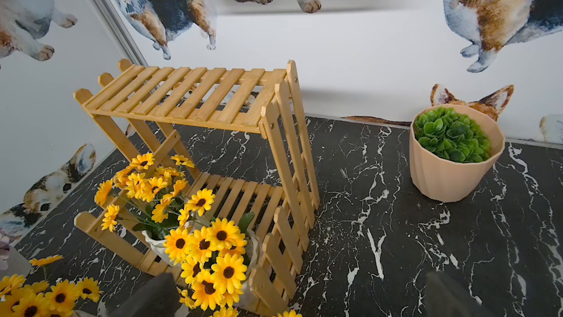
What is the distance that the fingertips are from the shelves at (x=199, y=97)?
27.6 cm
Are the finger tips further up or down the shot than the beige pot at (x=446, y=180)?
down
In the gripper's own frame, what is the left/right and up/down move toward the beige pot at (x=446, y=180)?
23.3 cm to the right, then 15.5 cm down
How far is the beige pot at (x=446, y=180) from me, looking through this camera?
41.7 cm
